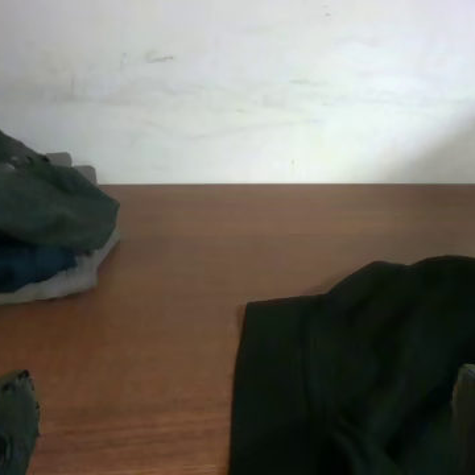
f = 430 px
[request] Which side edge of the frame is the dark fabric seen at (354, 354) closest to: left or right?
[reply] Right
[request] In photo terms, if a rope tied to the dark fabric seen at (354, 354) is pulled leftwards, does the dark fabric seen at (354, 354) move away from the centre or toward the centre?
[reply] Toward the centre
